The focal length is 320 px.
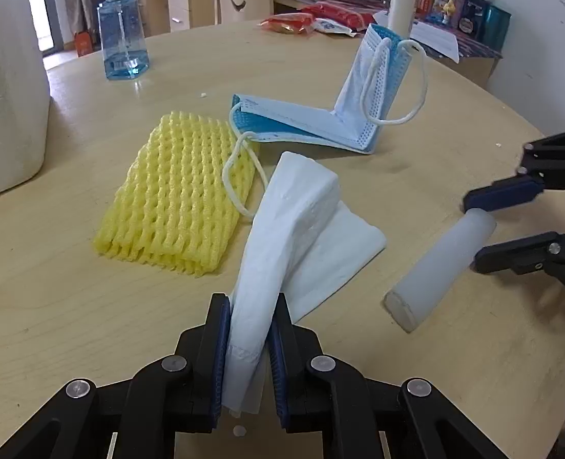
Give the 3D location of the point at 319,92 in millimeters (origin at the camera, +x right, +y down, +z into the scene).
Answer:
(36, -124, 268)

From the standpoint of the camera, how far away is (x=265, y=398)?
10.7cm

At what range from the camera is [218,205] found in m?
0.145

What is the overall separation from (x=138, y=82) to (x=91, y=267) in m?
0.216

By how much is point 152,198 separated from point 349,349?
115 millimetres

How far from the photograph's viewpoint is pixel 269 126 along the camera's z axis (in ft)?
0.595

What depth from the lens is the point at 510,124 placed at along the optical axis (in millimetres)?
308

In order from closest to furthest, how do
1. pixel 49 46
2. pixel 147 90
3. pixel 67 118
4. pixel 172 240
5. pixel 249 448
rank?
pixel 249 448 → pixel 172 240 → pixel 67 118 → pixel 147 90 → pixel 49 46

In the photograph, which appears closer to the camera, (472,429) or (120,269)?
(472,429)

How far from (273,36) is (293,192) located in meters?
0.341

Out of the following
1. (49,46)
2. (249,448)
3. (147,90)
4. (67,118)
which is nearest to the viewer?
(249,448)

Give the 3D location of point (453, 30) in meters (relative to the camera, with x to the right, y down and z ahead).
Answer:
(0.527, -0.574, 0.694)

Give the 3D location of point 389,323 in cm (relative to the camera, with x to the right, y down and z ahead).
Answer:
(4.9, 4.2, 13.3)

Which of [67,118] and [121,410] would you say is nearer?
[121,410]

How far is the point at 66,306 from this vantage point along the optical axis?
0.117 meters

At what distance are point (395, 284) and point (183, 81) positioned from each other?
0.830 feet

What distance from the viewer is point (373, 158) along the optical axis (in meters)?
0.210

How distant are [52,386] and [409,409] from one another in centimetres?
13.0

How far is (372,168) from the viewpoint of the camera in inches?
7.97

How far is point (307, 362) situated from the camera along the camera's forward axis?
81 millimetres

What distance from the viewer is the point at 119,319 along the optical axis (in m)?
0.119

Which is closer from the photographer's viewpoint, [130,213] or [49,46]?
[130,213]

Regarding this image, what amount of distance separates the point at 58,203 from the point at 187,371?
14.8 centimetres
